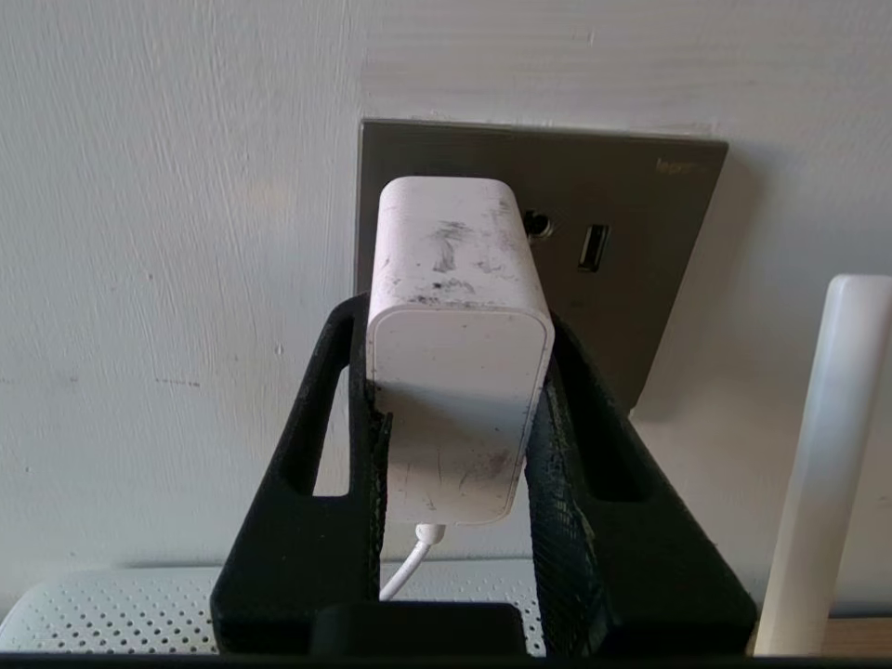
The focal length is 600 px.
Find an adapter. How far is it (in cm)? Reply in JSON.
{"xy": [460, 345], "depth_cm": 9.8}
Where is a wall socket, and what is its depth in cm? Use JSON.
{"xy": [614, 215], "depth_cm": 14.6}
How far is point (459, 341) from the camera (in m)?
0.098
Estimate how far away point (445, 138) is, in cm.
13.5
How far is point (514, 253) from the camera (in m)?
0.108
